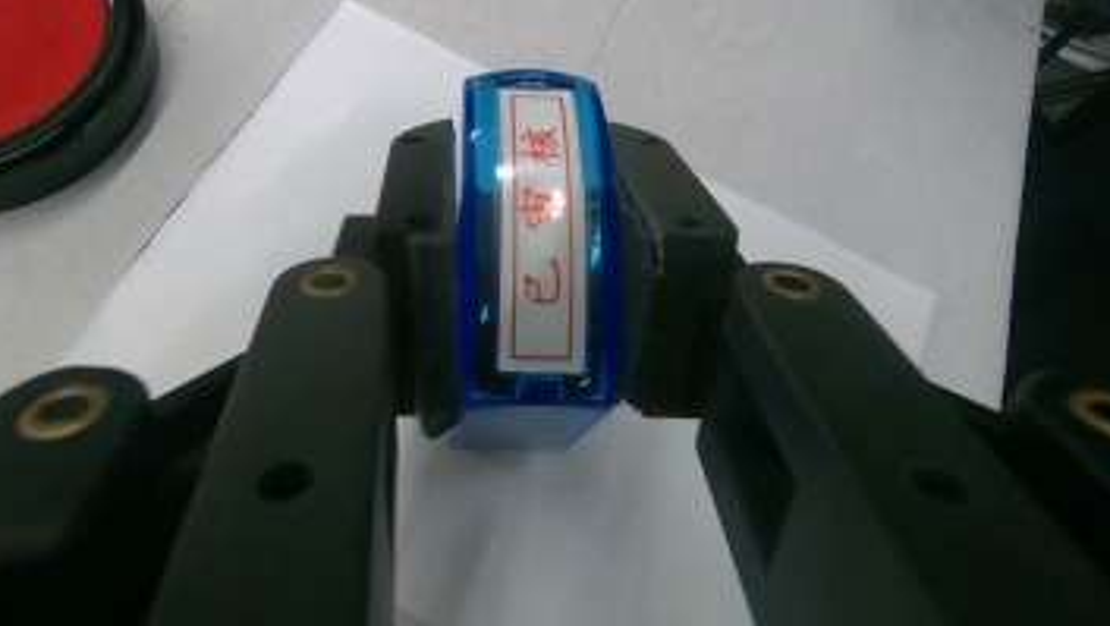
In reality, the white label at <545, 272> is 1.1 cm wide.
